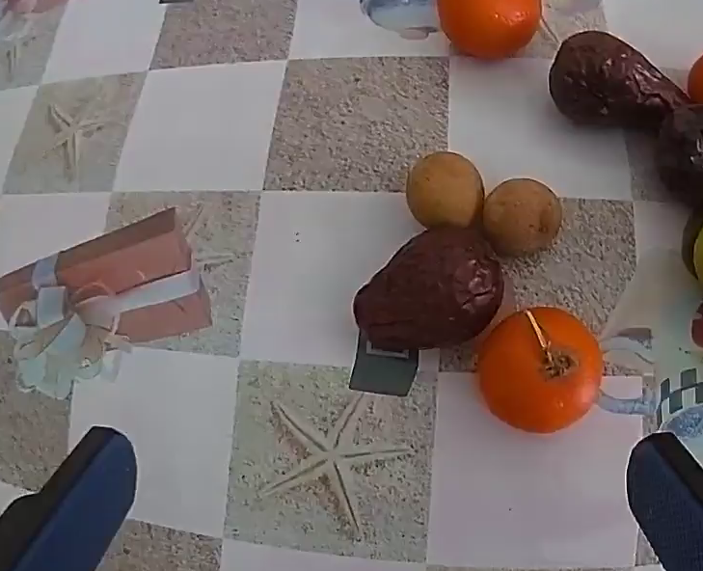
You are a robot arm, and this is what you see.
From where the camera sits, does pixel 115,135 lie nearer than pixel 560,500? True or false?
False
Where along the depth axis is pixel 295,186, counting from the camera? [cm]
20.9 centimeters
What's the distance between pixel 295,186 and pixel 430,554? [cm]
13.2 centimeters
